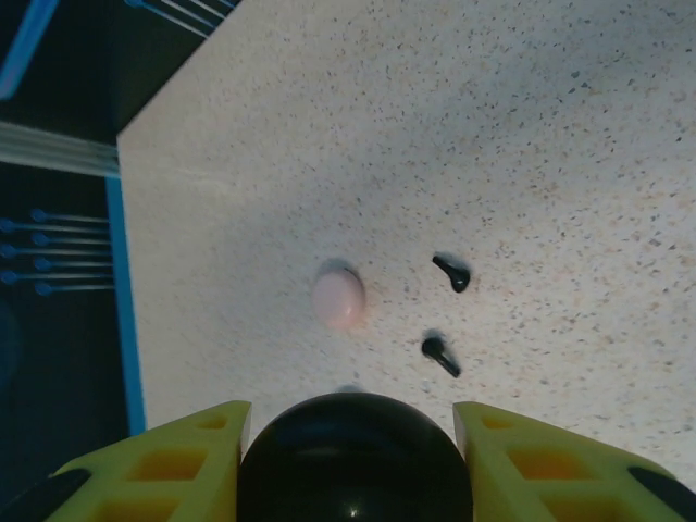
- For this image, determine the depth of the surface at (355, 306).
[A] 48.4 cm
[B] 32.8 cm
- B
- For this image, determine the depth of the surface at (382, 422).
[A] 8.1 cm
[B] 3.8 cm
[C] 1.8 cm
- A
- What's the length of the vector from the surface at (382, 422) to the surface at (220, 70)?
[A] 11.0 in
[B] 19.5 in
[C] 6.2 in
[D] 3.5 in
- B
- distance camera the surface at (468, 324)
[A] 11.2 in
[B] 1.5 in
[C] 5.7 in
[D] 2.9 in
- A
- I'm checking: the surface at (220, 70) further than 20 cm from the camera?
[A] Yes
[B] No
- A
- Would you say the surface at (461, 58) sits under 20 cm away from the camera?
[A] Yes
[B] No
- B
